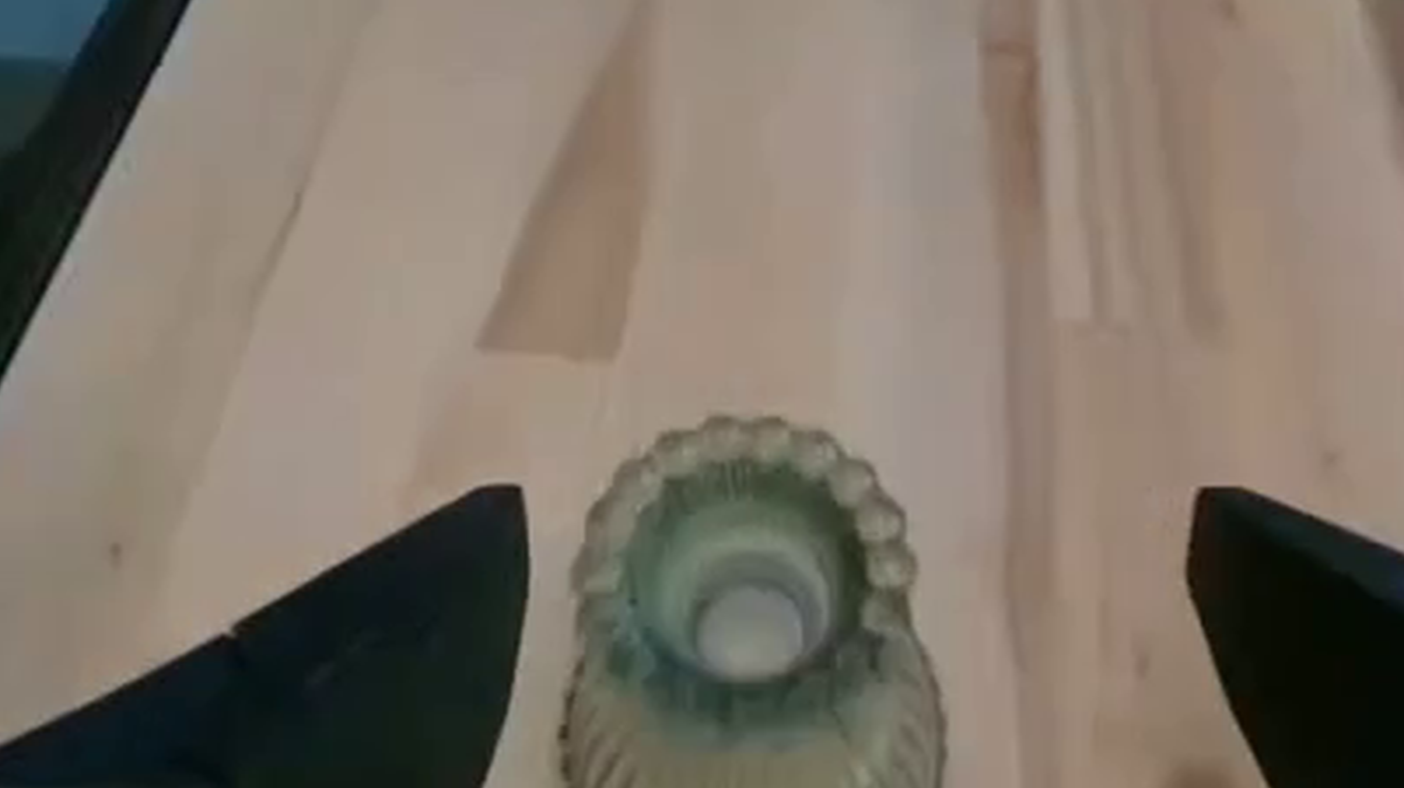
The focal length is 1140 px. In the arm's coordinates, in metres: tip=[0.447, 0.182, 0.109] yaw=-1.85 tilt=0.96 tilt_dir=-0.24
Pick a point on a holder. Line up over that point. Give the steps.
Holder: at (751, 667)
Where the gripper would land: (872, 615)
Error right in the picture ≈ -0.014 m
Error up in the picture ≈ -0.005 m
Picture right, in the arm's axes = (cos(yaw), sin(yaw)) = (cos(-1.85), sin(-1.85)) = (-0.276, -0.961)
Picture up, in the arm's axes = (-sin(yaw), cos(yaw)) = (0.961, -0.276)
Move = error right × picture right + error up × picture up = -0.014 × (-0.276, -0.961) + (-0.005) × (0.961, -0.276) = (-0.001, 0.015) m
New position = tip + move = (0.447, 0.182) + (-0.001, 0.015) = (0.446, 0.197) m
Length of the move = √((-0.001)² + 0.015²) = 0.015 m
Already lined up (within 0.02 m)? 0.015 < 0.02, so yes
